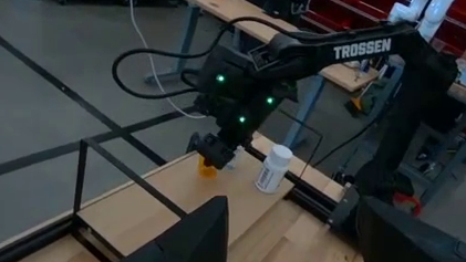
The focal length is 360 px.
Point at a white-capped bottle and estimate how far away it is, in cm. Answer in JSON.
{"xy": [277, 161], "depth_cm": 70.4}
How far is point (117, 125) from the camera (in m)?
2.300
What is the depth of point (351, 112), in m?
3.891
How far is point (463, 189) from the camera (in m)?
3.332
